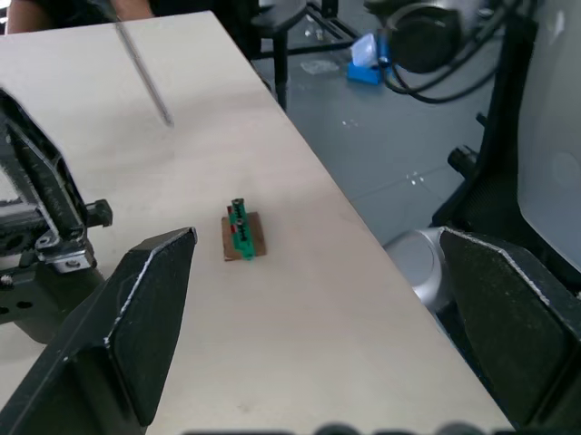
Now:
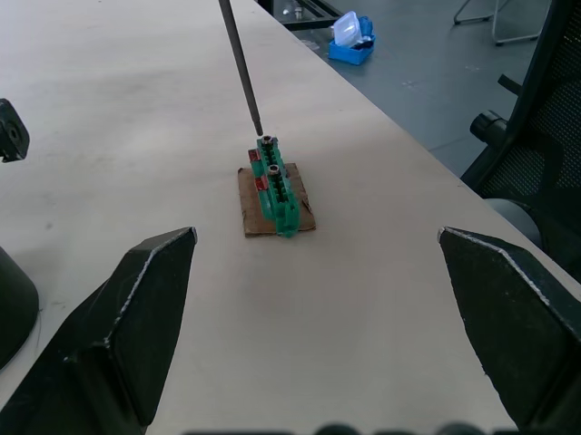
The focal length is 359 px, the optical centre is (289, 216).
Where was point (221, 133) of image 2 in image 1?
[216, 189]
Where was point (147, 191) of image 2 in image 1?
[167, 229]
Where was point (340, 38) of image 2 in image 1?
[358, 59]
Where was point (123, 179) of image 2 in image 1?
[152, 221]
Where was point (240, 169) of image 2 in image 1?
[223, 218]
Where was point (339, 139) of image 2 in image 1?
[294, 194]
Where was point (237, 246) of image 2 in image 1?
[218, 268]
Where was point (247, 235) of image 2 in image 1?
[225, 260]
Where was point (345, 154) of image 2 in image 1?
[295, 206]
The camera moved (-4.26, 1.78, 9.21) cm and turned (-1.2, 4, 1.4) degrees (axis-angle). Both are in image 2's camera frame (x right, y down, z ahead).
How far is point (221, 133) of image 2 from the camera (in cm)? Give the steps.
Match in image 1: (216, 189)
Lens distortion: small
Corrected for the turn = (216, 189) rotated by (1.2, -4, -1.4) degrees = (189, 183)
Shift in y = 183 - 133 = 50 px
Pixels from centre = 183 - 216 = -33 px
Depth = (focal length * move down - pixels from centre * move ahead) / shift = (359 * 1.78 - (-33) * 9.21) / 50 = (639.02 - (-303.93)) / 50 = 942.95 / 50 = 18.9 cm
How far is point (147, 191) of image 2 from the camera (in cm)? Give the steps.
Match in image 1: (167, 229)
Lens distortion: small
Corrected for the turn = (167, 229) rotated by (1.2, -4, -1.4) degrees = (139, 225)
Shift in y = 225 - 191 = 34 px
Pixels from centre = 225 - 216 = 9 px
Depth = (focal length * move down - pixels from centre * move ahead) / shift = (359 * 1.78 - 9 * 9.21) / 34 = (639.02 - 82.89) / 34 = 556.13 / 34 = 16.4 cm
